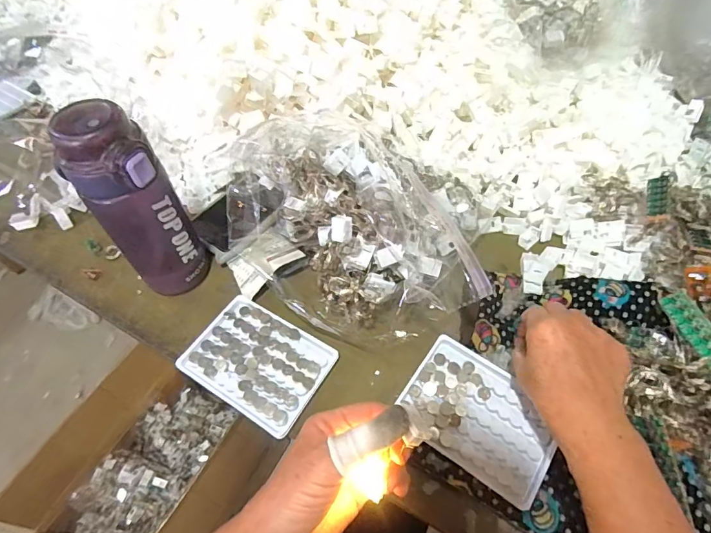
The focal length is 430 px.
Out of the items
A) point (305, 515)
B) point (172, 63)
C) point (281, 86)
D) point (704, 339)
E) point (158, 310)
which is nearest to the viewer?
point (305, 515)

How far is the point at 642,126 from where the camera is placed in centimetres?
53.4

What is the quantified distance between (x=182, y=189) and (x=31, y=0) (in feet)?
2.175

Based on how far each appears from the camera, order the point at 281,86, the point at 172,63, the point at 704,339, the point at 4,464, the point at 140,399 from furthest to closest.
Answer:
1. the point at 4,464
2. the point at 140,399
3. the point at 172,63
4. the point at 281,86
5. the point at 704,339

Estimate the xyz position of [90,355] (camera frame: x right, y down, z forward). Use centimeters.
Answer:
(-72.6, 24.5, 119.4)

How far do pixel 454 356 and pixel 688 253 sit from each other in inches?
10.16

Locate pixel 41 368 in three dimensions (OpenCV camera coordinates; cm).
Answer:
(-84.7, 27.4, 117.4)

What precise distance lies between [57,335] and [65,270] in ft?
2.993

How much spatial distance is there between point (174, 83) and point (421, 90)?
1.061ft

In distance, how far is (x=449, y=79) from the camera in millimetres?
573

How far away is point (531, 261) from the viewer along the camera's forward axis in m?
0.482

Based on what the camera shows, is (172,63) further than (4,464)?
No

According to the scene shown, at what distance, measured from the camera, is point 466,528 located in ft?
1.126

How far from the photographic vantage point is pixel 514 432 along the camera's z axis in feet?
1.222

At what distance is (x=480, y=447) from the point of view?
1.201 ft

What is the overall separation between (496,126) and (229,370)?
0.445m

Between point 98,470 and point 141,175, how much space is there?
2.421 feet

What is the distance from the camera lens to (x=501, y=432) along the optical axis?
373 mm

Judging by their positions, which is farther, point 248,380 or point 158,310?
point 158,310

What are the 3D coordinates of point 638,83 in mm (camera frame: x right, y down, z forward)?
(382, -247, 578)

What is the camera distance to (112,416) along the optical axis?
33.93 inches

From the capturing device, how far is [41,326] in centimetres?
122.8

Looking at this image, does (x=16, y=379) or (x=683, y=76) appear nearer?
(x=683, y=76)
